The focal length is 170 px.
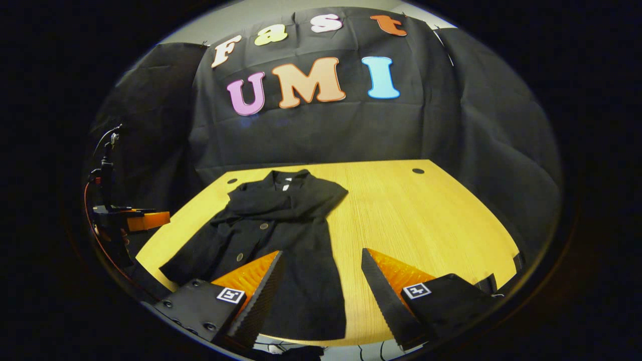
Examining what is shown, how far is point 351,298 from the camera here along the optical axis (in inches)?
8.21

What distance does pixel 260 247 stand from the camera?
312 millimetres

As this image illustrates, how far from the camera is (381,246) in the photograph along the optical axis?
0.972 ft

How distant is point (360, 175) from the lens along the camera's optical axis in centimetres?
61.2

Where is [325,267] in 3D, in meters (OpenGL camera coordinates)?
(0.014, -0.143, -0.265)

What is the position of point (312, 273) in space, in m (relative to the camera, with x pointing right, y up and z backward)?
(-0.009, -0.150, -0.257)

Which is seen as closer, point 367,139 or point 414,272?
point 414,272

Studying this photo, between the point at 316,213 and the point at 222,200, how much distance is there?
1.227 ft

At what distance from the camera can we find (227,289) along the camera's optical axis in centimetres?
7.0

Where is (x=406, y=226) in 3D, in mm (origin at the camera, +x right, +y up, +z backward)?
(201, -78, -333)

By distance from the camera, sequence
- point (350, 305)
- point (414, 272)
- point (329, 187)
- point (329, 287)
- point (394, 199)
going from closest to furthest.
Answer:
point (414, 272), point (350, 305), point (329, 287), point (394, 199), point (329, 187)

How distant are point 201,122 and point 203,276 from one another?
1205 millimetres

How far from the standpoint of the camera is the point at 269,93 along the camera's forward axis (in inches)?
28.58

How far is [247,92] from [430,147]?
1.11 meters

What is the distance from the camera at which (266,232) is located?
34.6cm

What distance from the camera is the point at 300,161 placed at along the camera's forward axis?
3.084ft

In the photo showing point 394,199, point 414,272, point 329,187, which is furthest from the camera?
point 329,187

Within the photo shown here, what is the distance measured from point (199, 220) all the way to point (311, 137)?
71.1 cm

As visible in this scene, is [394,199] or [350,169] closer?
[394,199]

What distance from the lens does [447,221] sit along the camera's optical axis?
0.31 metres

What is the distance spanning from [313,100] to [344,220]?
0.72 metres

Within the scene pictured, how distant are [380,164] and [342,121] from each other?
0.32 meters

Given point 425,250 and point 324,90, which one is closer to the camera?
point 425,250
